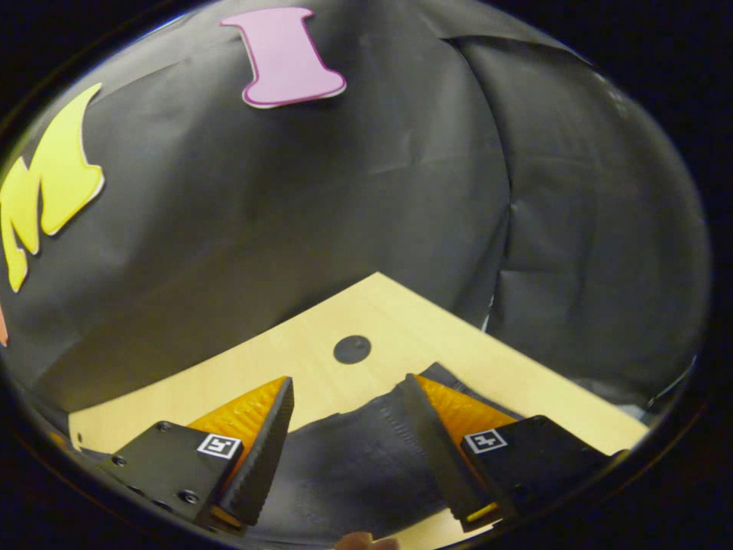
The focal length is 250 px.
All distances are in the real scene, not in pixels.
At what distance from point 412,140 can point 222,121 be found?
335 millimetres

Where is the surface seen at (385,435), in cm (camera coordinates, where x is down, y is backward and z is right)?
(18.1, -19.6, 2.4)

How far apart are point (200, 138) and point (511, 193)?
67.3 centimetres

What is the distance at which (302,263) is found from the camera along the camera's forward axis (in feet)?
1.26

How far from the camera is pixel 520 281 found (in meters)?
0.64

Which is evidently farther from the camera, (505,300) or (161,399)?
(505,300)

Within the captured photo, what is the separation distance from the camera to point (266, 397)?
108mm

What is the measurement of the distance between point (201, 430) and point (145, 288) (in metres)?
0.29

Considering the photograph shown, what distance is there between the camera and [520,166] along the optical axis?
1.554ft

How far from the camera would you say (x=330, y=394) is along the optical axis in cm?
26.3

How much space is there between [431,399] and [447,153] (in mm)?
498

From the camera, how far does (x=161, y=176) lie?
191mm

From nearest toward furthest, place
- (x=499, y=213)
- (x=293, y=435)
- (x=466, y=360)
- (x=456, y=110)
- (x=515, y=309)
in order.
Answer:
(x=293, y=435) < (x=466, y=360) < (x=456, y=110) < (x=499, y=213) < (x=515, y=309)

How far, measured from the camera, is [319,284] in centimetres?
42.2

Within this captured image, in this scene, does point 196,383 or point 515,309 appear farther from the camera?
point 515,309

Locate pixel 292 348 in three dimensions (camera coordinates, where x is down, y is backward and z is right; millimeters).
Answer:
(129, -347, -113)

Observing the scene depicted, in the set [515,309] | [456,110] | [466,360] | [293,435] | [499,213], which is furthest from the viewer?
[515,309]

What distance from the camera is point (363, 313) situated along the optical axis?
0.39m

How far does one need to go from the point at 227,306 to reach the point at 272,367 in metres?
0.13

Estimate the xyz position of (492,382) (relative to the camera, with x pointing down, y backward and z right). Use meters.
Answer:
(0.135, -0.227, 0.146)

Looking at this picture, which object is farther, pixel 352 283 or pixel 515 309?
pixel 515 309

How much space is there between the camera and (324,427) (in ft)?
0.71

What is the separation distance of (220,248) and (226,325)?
0.483 feet
